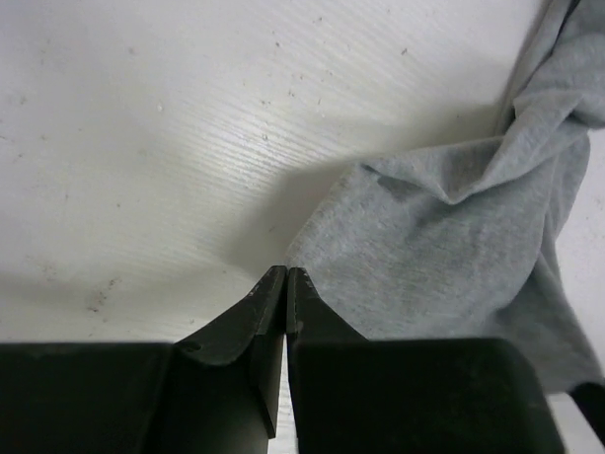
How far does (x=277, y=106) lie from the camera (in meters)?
0.191

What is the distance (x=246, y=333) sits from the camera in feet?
0.271

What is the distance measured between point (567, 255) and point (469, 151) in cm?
16.4

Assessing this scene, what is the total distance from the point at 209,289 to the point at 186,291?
0.43 inches

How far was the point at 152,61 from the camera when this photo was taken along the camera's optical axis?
16.4 cm

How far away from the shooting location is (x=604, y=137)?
0.314 metres

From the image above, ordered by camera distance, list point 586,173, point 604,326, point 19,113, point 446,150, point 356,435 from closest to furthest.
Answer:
point 356,435
point 19,113
point 446,150
point 586,173
point 604,326

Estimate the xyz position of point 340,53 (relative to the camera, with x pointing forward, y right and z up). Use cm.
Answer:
(20.3, 2.0, 9.1)

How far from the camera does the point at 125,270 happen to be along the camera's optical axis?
16.6cm

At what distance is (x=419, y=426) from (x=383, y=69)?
0.709 ft

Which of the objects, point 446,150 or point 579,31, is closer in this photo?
point 446,150

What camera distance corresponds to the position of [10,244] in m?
0.147

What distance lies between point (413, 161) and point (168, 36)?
0.126 meters

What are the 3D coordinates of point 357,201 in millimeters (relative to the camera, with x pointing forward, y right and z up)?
(191, 27, 12)

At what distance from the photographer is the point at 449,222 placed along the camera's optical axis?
0.217 meters

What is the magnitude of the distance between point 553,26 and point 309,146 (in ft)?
0.634

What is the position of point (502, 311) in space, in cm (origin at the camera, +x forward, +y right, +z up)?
(25.7, 13.5, -5.7)

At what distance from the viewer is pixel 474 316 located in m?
0.237

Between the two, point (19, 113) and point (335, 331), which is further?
point (19, 113)

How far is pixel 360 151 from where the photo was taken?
213 mm

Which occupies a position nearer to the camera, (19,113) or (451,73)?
(19,113)

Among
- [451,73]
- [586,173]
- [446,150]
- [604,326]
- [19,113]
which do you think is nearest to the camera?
[19,113]

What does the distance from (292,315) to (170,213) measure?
0.100 metres
